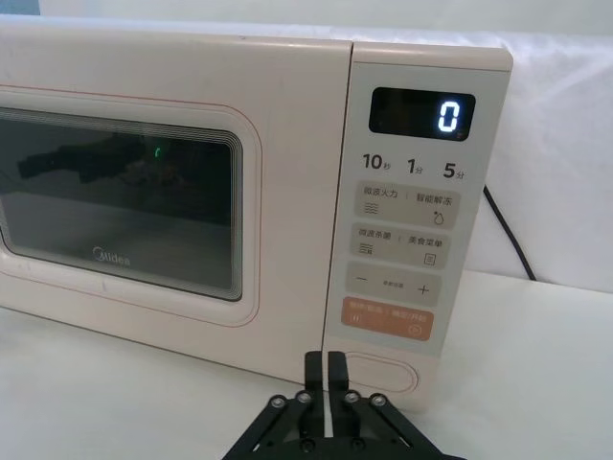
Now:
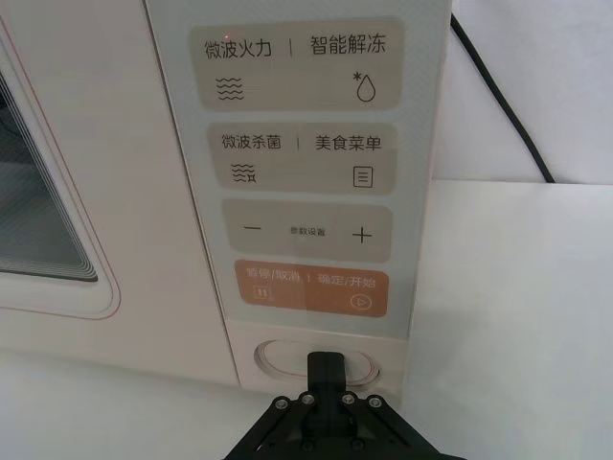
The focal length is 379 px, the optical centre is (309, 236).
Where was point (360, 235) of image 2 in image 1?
[422, 289]
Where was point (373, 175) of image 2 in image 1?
[435, 259]
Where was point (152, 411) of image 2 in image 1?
[250, 399]
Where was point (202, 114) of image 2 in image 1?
[352, 217]
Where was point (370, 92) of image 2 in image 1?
[440, 220]
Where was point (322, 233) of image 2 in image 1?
[401, 286]
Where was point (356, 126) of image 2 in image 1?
[431, 235]
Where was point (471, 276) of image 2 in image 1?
[472, 339]
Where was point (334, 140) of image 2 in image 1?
[418, 239]
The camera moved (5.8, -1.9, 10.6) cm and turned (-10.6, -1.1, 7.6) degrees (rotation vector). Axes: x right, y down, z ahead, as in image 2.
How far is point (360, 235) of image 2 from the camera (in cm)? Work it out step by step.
Same point in image 1: (422, 289)
Lens distortion: small
Corrected for the turn = (422, 289) rotated by (10.6, 1.1, -7.6) degrees = (431, 203)
Disparity in x = 431 - 360 = 71 px
Pixels from centre = 431 - 309 = 122 px
Depth = (focal length · move right - pixels from centre · move ahead) / disparity = (379 · 5.8 - 122 · 10.6) / 71 = (2198.2 - 1293.2) / 71 = 905 / 71 = 12.7 cm
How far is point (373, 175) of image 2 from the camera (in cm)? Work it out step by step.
Same point in image 1: (435, 259)
Lens distortion: small
Corrected for the turn = (435, 259) rotated by (10.6, 1.1, -7.6) degrees = (442, 171)
Disparity in x = 442 - 373 = 69 px
Pixels from centre = 442 - 309 = 133 px
Depth = (focal length · move right - pixels from centre · move ahead) / disparity = (379 · 5.8 - 133 · 10.6) / 69 = (2198.2 - 1409.8) / 69 = 788.4 / 69 = 11.4 cm
